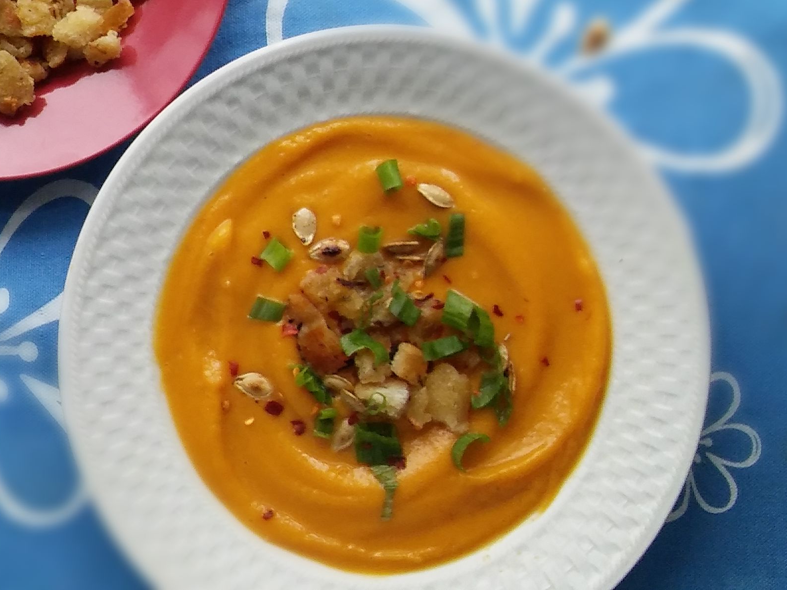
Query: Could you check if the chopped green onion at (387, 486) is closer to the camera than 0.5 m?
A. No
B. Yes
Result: B. Yes
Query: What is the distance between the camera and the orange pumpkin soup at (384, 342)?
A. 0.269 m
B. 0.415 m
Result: A. 0.269 m
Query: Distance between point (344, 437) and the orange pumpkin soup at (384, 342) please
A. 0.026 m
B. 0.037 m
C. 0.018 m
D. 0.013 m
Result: B. 0.037 m
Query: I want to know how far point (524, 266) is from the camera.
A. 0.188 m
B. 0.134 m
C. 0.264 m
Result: C. 0.264 m
